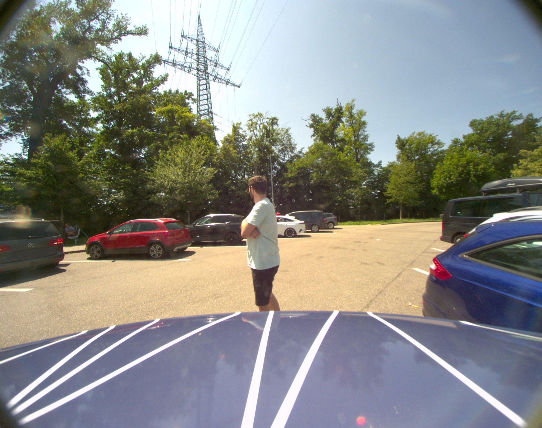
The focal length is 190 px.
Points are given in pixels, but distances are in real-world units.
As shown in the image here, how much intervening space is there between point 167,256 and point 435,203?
165 feet

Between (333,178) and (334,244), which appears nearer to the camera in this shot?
(334,244)

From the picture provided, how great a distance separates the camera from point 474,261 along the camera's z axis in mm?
1583

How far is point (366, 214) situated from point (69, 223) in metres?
39.8

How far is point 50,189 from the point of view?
36.8 ft

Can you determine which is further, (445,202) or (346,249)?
(445,202)

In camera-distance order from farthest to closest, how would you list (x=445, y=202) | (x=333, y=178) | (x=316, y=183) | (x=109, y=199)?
(x=445, y=202)
(x=316, y=183)
(x=333, y=178)
(x=109, y=199)

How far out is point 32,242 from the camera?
5381 mm

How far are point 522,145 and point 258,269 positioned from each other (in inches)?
2874

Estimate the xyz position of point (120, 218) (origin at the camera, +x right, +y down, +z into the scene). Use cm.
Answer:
(-1566, 26, 1962)

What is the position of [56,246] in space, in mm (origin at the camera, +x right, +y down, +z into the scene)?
(-6563, 929, 5797)

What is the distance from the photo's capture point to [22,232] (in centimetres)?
559

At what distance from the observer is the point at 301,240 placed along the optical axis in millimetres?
11508

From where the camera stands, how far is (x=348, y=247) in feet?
28.9

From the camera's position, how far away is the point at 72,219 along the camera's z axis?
57.6 ft

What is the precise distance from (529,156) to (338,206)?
768 inches

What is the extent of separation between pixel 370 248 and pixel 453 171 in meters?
25.9

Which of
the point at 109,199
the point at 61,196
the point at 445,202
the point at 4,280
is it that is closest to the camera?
the point at 4,280

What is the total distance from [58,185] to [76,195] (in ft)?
3.26

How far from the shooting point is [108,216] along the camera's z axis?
62.8 ft

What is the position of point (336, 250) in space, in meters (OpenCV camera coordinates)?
(2.79, 1.47, 8.27)

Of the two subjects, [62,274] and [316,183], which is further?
[316,183]

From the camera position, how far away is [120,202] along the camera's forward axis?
743 inches
